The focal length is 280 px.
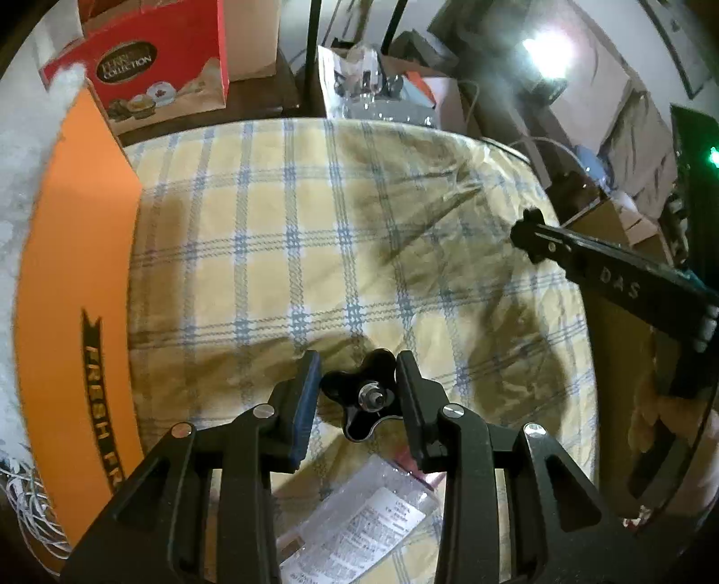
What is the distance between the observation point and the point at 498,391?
14.8 centimetres

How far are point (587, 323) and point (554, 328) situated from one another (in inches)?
2.29

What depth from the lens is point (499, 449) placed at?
60mm

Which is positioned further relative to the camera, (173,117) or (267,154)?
(173,117)

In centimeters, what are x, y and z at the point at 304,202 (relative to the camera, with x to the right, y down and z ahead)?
(-3.0, -5.0, 15.6)

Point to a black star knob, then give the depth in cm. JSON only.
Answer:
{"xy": [364, 401], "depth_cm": 11.1}

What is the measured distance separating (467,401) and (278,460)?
12.0 centimetres

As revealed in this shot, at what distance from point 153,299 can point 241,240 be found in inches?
2.39

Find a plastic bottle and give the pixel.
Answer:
[359,526]

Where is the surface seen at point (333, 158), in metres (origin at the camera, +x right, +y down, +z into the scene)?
(-0.015, -0.086, 0.170)

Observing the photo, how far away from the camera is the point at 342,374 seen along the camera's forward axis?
11.9 centimetres

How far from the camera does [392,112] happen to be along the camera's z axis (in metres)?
0.37

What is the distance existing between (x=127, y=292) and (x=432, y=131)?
0.819 feet

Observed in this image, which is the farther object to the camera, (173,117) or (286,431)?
(173,117)

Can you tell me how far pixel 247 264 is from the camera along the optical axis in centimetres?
13.8

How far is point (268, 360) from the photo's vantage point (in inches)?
4.99

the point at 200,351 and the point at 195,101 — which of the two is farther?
the point at 195,101

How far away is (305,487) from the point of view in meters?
0.11

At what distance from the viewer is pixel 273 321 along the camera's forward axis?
5.23 inches
